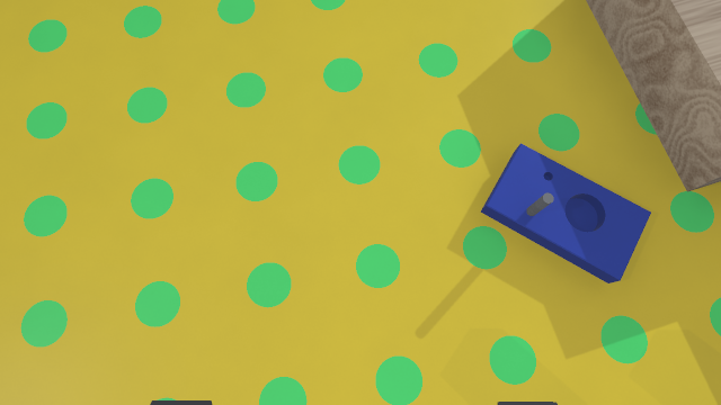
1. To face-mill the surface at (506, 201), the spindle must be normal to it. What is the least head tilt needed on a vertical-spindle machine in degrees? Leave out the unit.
0
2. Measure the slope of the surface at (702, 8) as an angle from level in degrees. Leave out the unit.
0
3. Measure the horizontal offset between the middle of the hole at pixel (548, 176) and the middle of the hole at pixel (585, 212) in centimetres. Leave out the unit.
2
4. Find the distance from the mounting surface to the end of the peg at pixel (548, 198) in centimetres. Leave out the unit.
2
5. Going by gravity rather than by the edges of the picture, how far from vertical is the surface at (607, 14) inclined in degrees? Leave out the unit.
0
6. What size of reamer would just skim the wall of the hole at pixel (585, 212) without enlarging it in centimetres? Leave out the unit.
2
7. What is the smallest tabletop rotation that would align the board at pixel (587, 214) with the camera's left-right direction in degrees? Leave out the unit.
31
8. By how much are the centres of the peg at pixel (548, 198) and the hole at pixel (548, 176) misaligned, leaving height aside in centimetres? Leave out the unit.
2
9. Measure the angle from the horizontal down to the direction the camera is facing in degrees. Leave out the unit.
74
